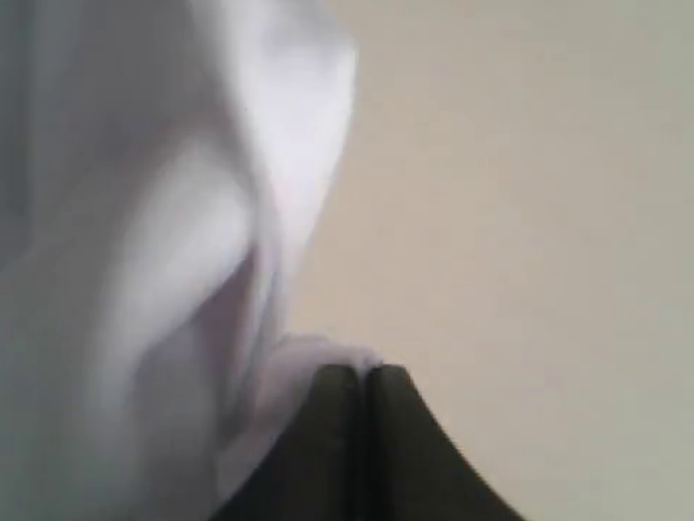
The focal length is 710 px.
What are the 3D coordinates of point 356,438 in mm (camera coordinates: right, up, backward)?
(1, -25, -103)

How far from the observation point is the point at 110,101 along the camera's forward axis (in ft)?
0.607

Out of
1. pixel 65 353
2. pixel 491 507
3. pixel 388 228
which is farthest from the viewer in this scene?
pixel 388 228

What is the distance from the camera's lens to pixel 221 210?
177mm

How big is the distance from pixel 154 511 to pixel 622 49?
164 millimetres

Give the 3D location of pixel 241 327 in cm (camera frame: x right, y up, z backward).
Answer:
(-2.6, -1.6, -17.5)

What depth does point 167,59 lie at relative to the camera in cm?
19.0

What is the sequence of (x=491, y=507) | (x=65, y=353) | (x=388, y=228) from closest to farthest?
(x=491, y=507), (x=65, y=353), (x=388, y=228)

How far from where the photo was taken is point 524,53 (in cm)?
19.3

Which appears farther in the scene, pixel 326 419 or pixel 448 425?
pixel 448 425

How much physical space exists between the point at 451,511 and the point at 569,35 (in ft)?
0.502

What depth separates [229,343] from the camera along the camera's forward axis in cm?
17.3

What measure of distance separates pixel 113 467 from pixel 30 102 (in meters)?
0.094

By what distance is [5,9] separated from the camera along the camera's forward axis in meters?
0.187

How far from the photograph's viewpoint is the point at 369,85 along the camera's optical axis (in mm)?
197

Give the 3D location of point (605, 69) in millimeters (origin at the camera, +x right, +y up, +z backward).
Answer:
(70, 52, -190)

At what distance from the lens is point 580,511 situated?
18.4 centimetres

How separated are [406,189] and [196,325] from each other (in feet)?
0.220

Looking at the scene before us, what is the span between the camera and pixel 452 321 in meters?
0.189

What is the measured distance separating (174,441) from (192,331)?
0.025m

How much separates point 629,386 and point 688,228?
0.044 metres

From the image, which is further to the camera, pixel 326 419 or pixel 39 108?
pixel 39 108

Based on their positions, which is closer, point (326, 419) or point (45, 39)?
point (326, 419)
